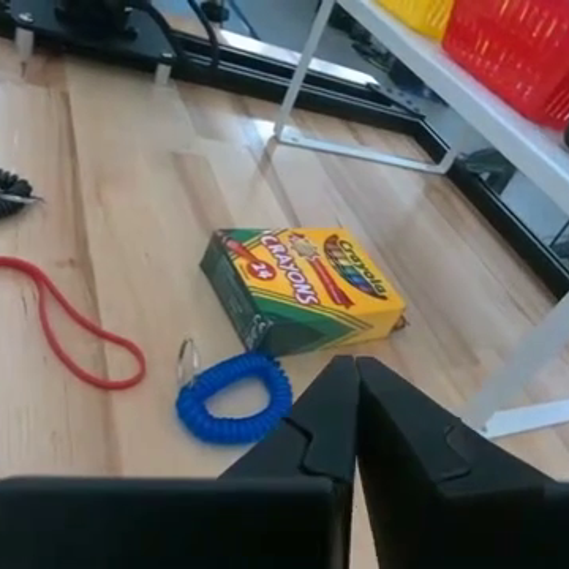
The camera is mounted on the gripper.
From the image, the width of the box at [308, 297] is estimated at 10.4 centimetres.
